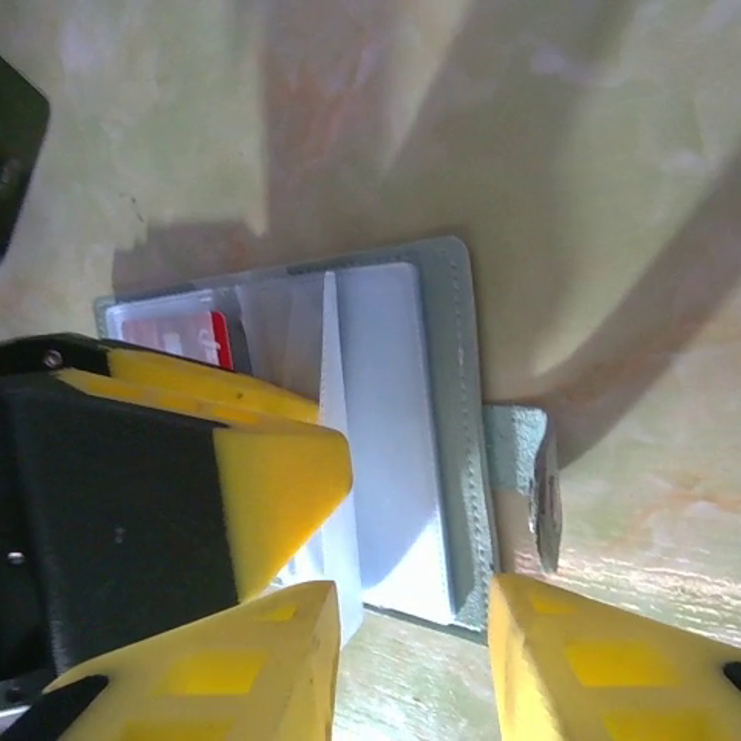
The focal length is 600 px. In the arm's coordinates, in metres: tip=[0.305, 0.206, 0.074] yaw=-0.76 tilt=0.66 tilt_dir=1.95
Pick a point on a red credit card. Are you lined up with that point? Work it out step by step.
Red credit card: pixel (198, 335)
Spot straight below the gripper: (560, 486)
Offset right in the image ≈ -0.116 m
Offset up in the image ≈ 0.032 m
Image right, in the arm's axes = (cos(yaw), sin(yaw)) = (cos(-0.76), sin(-0.76)) = (0.725, -0.689)
Image up, in the arm's axes = (-sin(yaw), cos(yaw)) = (0.689, 0.725)
Move = offset right · image right + offset up · image up = -0.116 · (0.725, -0.689) + 0.032 · (0.689, 0.725) = (-0.062, 0.103) m
Goal = tip + move = (0.305, 0.206) + (-0.062, 0.103) = (0.243, 0.309) m
Length of the move = √((-0.062)² + 0.103²) = 0.120 m
Lined up (within 0.02 m)? 0.120 ≥ 0.02, so no
